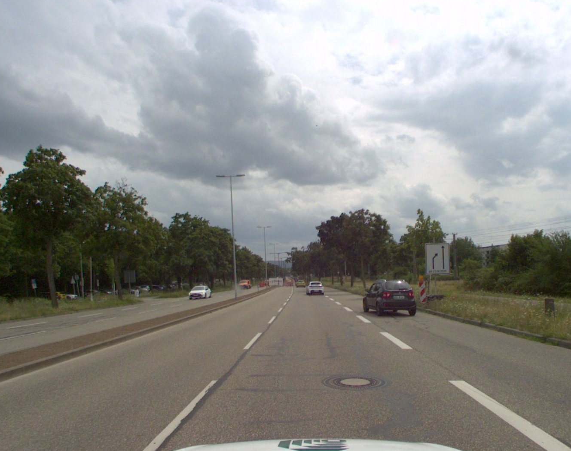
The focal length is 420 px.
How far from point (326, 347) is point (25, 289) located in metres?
63.8

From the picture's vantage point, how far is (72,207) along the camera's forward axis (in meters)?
32.2

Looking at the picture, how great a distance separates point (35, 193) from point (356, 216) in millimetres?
30575

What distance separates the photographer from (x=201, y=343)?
10523 mm

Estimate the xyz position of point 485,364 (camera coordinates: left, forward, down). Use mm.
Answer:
(-3690, 7223, 2522)

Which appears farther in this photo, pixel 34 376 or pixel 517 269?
pixel 517 269

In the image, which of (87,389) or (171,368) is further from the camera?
(171,368)

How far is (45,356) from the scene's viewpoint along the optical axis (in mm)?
8461

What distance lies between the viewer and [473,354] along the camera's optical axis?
824 cm

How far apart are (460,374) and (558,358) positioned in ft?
8.96

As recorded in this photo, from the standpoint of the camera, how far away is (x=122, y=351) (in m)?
9.87

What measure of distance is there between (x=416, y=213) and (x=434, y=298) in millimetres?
7594

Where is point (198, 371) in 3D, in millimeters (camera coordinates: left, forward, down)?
(1547, 7248, 2578)

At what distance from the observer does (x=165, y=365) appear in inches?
305

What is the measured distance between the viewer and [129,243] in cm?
4358

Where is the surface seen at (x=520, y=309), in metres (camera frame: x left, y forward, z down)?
(-7.94, 13.39, 2.79)

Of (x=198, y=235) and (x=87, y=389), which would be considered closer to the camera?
(x=87, y=389)

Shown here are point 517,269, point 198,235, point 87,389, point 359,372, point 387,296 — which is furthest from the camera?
point 198,235

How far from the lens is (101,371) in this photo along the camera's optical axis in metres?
7.45

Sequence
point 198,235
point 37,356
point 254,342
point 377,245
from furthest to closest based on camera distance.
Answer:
point 198,235
point 377,245
point 254,342
point 37,356

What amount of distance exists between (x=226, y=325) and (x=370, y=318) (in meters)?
5.82

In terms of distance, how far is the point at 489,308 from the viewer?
1447 cm

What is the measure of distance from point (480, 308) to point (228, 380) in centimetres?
1252
